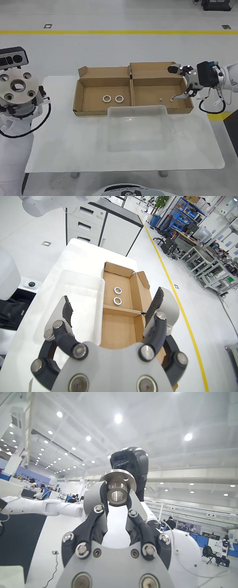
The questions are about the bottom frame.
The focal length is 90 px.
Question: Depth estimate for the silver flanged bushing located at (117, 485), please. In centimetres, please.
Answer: 12.6 centimetres

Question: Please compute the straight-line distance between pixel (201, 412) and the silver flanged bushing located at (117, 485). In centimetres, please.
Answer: 544.8 centimetres

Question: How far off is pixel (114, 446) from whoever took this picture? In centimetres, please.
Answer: 606.3 centimetres

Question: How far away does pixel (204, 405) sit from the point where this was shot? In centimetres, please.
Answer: 281.4 centimetres

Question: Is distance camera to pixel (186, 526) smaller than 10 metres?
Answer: Yes

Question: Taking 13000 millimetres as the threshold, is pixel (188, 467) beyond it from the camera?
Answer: No

